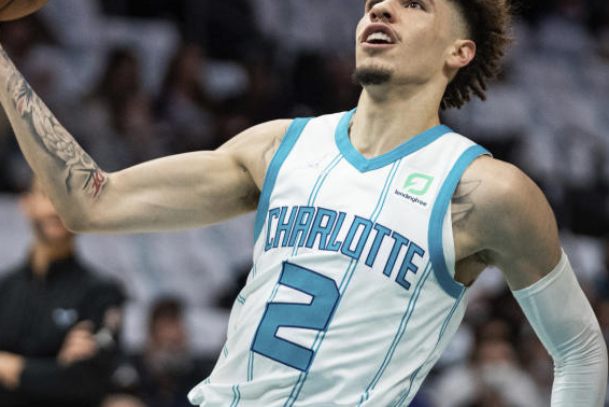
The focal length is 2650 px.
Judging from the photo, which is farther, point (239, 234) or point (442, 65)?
point (239, 234)

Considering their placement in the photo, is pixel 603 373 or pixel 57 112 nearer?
pixel 603 373

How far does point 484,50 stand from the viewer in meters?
7.85

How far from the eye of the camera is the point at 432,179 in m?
6.98

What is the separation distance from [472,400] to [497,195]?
33.3 ft

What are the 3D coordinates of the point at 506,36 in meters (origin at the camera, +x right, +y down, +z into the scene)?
(0.61, -0.50, 7.97)

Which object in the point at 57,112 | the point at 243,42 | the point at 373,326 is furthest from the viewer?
the point at 243,42

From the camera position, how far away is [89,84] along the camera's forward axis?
68.5 feet

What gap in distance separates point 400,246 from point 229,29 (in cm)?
1664

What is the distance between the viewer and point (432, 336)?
6939 millimetres

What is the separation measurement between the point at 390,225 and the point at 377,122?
0.56 m

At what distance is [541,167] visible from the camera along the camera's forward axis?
23.5 meters

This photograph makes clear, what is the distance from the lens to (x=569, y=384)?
7.01m

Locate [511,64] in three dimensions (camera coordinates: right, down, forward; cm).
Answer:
(205, -138, 2623)

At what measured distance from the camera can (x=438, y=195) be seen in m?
6.90

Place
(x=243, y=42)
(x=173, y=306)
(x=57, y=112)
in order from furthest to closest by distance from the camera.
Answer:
(x=243, y=42) → (x=57, y=112) → (x=173, y=306)

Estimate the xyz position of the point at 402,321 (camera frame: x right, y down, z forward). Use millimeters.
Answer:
(253, 303, 6816)

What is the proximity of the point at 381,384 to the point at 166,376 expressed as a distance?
355 inches

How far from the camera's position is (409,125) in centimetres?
731

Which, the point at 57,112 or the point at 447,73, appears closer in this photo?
the point at 447,73

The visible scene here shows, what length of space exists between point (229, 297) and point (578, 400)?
11671mm

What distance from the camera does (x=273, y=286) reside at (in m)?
6.93

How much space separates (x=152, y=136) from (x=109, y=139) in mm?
385
